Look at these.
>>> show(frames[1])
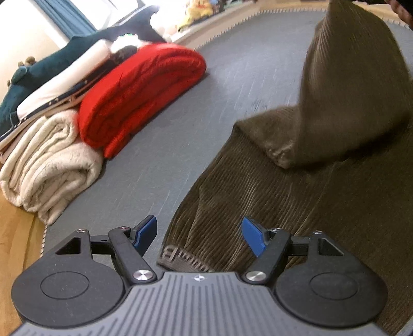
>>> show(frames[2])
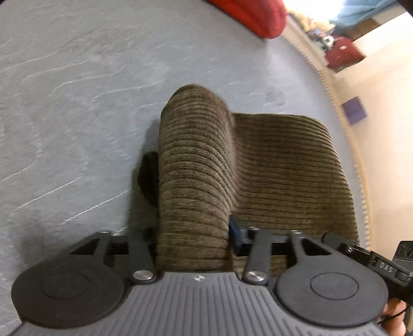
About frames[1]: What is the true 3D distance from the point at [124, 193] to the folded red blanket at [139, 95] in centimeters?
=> About 39.6 centimeters.
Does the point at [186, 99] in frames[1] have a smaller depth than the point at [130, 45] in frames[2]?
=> No.
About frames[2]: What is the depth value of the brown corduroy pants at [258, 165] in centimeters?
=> About 16.8 centimeters.
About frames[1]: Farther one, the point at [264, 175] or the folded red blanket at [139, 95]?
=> The folded red blanket at [139, 95].
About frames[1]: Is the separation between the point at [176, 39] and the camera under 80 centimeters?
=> No.
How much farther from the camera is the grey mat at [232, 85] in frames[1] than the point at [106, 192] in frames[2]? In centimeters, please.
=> 44.9 centimeters.
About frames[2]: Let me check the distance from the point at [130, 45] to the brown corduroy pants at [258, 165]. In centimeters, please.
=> About 24.4 centimeters.
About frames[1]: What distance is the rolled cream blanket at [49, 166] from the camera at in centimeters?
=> About 65.4 centimeters.
